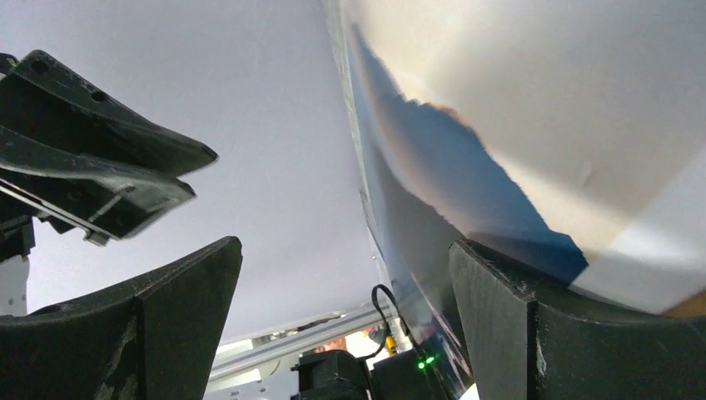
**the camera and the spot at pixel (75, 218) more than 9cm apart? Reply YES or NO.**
YES

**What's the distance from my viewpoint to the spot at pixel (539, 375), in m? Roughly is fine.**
About 0.08m

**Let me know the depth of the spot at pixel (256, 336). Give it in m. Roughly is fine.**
About 0.74m

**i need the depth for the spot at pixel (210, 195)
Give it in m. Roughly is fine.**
About 0.54m

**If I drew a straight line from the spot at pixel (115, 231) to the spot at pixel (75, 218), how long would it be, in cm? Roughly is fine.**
About 2cm

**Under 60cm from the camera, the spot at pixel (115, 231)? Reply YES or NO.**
YES

